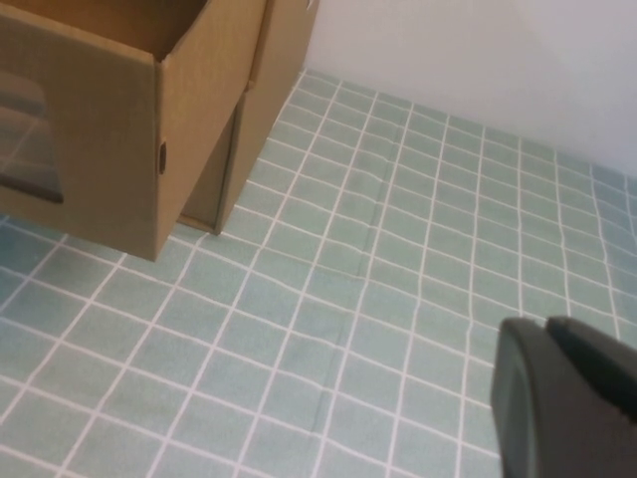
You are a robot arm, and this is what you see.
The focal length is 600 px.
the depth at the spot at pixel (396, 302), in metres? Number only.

0.518

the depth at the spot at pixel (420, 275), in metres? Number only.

0.552

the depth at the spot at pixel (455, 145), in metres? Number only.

0.735

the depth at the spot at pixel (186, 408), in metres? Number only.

0.399

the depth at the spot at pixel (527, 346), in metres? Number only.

0.100

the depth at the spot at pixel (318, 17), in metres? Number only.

0.737

